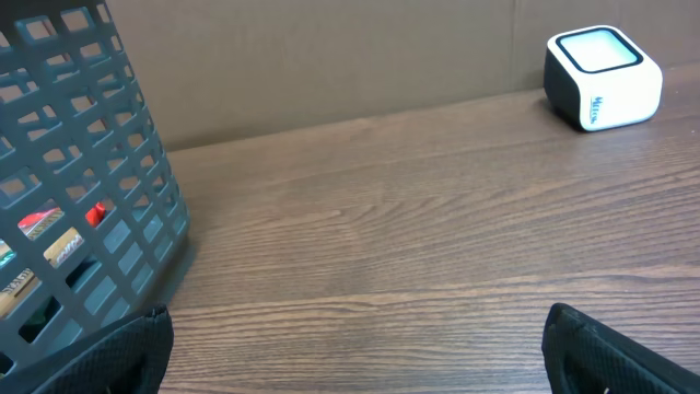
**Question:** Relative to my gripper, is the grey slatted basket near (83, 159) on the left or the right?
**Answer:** Left.

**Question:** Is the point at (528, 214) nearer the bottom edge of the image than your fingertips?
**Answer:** No.

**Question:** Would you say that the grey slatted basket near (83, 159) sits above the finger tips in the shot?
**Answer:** Yes.

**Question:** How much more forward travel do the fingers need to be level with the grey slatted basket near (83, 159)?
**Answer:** About 0.157 m.

